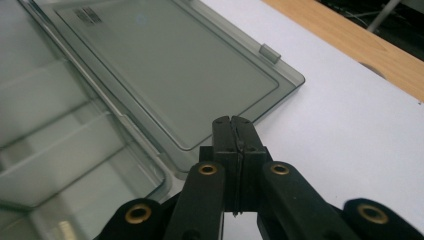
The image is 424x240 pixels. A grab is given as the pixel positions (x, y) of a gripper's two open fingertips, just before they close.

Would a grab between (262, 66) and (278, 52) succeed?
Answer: Yes

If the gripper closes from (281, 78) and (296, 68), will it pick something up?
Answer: No

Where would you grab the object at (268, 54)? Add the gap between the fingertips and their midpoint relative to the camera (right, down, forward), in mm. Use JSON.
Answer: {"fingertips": [[259, 65], [276, 50]], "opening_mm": 30, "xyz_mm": [52, -58, 201]}

